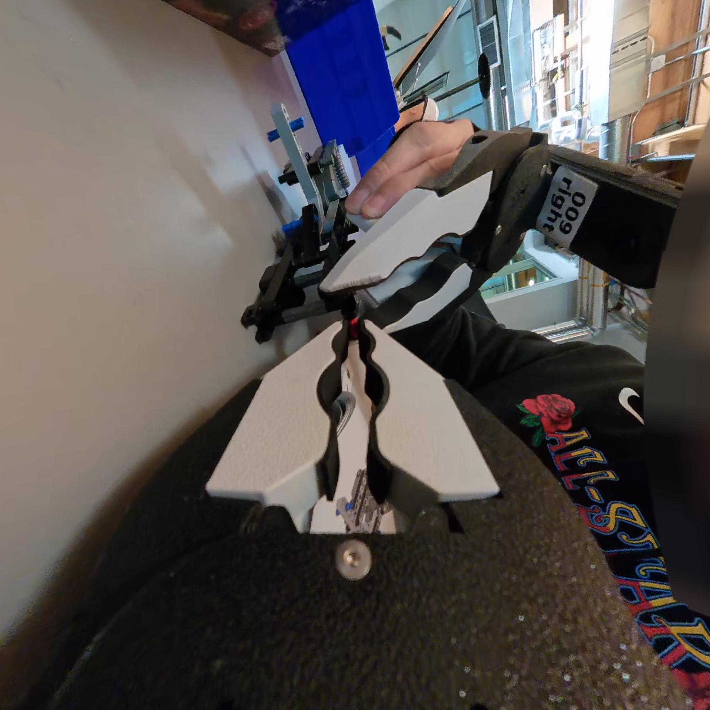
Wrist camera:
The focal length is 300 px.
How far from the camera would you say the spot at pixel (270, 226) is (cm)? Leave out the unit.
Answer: 20.0
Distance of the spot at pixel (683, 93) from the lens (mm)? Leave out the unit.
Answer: 2676
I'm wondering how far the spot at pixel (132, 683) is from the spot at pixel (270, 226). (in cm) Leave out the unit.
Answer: 20.9
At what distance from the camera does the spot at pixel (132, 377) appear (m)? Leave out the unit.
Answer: 0.091
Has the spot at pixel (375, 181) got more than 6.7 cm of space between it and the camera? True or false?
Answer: true
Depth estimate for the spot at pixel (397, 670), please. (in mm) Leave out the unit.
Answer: 39
